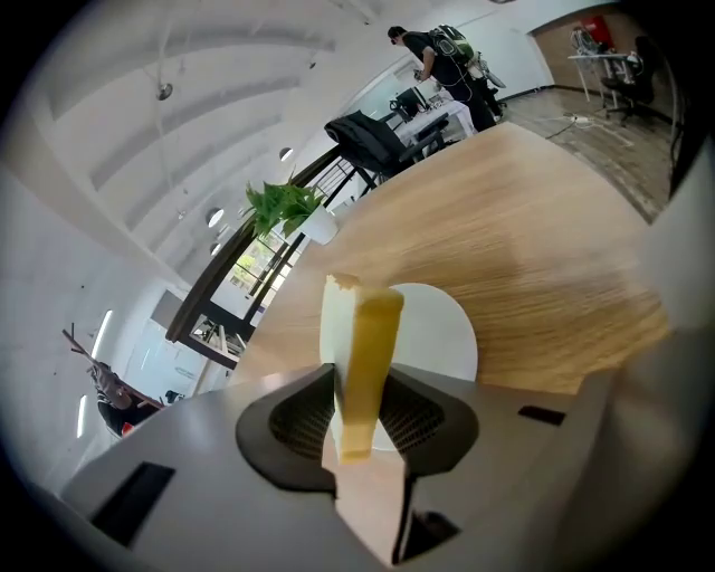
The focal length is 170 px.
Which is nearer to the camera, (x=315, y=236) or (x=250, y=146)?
(x=315, y=236)

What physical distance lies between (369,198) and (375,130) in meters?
0.906

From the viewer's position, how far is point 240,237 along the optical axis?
645 millimetres

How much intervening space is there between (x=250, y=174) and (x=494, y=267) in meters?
8.058

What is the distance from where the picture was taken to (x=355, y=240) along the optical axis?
15.84 inches

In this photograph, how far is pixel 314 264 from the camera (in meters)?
0.500

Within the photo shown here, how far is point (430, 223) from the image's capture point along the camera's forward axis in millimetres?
251

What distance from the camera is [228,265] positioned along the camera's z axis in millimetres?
604

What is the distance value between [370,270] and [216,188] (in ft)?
22.939

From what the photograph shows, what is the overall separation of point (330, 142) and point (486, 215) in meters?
7.445

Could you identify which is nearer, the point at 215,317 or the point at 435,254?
the point at 435,254

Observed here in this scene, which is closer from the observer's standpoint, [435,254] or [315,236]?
[435,254]

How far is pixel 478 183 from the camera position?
22.2 cm

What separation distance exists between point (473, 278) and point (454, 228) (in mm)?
93

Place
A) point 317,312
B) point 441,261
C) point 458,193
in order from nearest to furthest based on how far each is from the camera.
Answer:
point 441,261, point 458,193, point 317,312

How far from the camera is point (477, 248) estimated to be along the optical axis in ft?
0.555

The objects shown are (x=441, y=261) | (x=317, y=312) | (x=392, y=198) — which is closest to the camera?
(x=441, y=261)

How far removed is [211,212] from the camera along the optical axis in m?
2.975

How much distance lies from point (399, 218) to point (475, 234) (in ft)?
0.570

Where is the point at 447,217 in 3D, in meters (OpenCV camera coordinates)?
(0.138, -0.102, 0.232)

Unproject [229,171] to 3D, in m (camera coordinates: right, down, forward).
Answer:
(-4.271, -3.774, 4.239)

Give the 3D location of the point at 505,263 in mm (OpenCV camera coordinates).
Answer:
(149, -21, 137)

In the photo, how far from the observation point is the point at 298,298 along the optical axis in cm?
43.2
